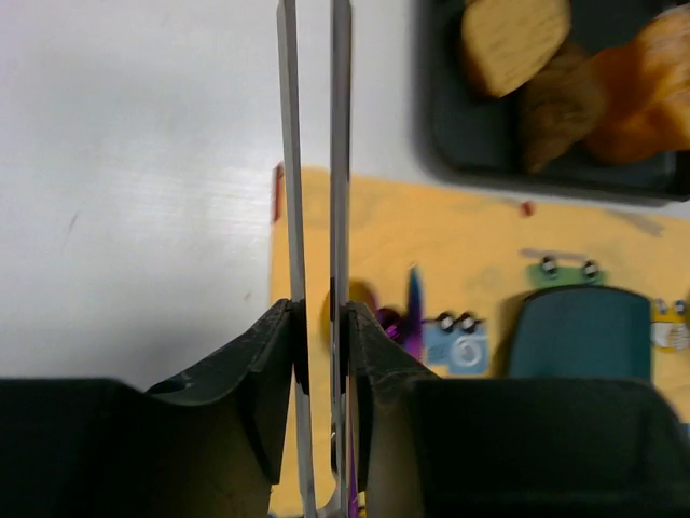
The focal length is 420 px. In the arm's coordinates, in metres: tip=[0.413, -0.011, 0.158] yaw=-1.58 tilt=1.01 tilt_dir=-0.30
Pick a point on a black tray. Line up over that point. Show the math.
Black tray: at (472, 128)
Going straight down, the gripper lands at: (243, 300)
Offset right in the picture ≈ 0.186 m
Offset up in the picture ≈ 0.140 m
Picture right, in the arm's axes = (cos(yaw), sin(yaw)) = (cos(-1.58), sin(-1.58)) = (-0.009, -1.000)
Picture up, in the arm's axes = (-sin(yaw), cos(yaw)) = (1.000, -0.009)
Move = offset right × picture right + offset up × picture up = 0.186 × (-0.009, -1.000) + 0.140 × (1.000, -0.009) = (0.138, -0.187) m
Goal = tip + move = (0.413, -0.011) + (0.138, -0.187) = (0.551, -0.198) m
Distance to move = √(0.138² + (-0.187)²) = 0.232 m
Lined up to begin with (within 0.02 m)? 0.232 ≥ 0.02, so no
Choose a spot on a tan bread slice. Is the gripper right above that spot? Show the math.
Tan bread slice: at (511, 37)
Going straight down, the gripper lands at: (243, 300)
Offset right in the picture ≈ 0.204 m
Offset up in the picture ≈ 0.209 m
Picture right, in the arm's axes = (cos(yaw), sin(yaw)) = (cos(-1.58), sin(-1.58)) = (-0.009, -1.000)
Picture up, in the arm's axes = (-sin(yaw), cos(yaw)) = (1.000, -0.009)
Move = offset right × picture right + offset up × picture up = 0.204 × (-0.009, -1.000) + 0.209 × (1.000, -0.009) = (0.207, -0.206) m
Goal = tip + move = (0.413, -0.011) + (0.207, -0.206) = (0.620, -0.217) m
Distance to move = √(0.207² + (-0.206)²) = 0.292 m
Lined up (within 0.02 m)? 0.292 ≥ 0.02, so no
